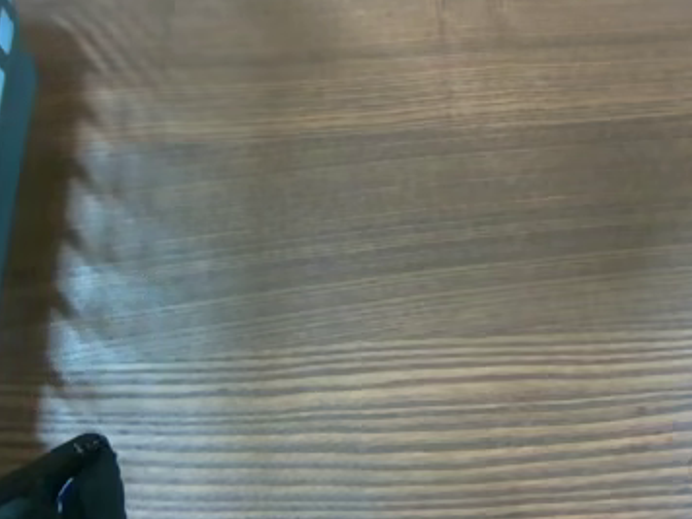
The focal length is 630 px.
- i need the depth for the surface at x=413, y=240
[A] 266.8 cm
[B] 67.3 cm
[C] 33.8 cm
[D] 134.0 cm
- C
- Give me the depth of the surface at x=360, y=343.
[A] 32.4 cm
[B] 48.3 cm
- A
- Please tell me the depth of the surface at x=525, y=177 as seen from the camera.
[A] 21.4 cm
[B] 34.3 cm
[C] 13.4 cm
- B
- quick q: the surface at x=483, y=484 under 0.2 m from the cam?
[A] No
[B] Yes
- A
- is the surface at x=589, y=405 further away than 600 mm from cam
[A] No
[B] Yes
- A
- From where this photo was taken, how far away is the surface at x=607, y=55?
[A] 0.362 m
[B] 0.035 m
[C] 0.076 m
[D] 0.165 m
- A
